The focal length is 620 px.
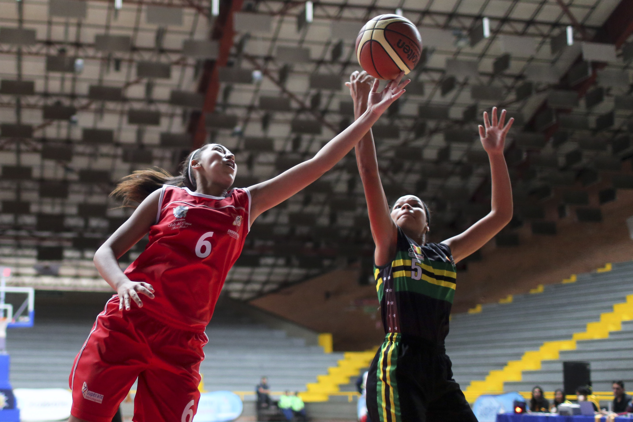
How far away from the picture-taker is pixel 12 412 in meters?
6.73

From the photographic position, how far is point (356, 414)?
14.8 metres

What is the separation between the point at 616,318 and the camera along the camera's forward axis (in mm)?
14312

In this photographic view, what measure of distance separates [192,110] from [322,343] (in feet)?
37.4

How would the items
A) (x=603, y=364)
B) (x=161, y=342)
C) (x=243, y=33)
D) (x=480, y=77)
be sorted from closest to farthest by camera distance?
(x=161, y=342) < (x=603, y=364) < (x=243, y=33) < (x=480, y=77)

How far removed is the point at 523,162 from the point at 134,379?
1899 centimetres

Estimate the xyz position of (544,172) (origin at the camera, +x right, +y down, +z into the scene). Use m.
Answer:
(7.68, -1.31, 20.80)

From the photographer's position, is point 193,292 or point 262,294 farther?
point 262,294

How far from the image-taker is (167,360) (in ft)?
6.60

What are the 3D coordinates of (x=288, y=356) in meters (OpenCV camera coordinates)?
(-0.86, 4.57, 19.33)

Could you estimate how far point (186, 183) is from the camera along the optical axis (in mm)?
2516

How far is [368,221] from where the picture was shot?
2134 cm

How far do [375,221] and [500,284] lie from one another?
21382mm

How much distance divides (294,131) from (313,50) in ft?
7.95

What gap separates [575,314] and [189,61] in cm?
1205

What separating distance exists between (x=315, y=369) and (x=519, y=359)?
253 inches

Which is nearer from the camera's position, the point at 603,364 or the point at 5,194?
the point at 603,364

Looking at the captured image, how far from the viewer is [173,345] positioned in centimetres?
203

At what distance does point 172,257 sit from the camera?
2098 mm

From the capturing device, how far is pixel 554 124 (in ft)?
57.7

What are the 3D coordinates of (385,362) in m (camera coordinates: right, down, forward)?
(0.27, 0.59, 2.41)

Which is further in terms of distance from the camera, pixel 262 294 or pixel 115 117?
pixel 262 294

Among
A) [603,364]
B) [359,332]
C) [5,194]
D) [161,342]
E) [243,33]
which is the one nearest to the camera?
[161,342]
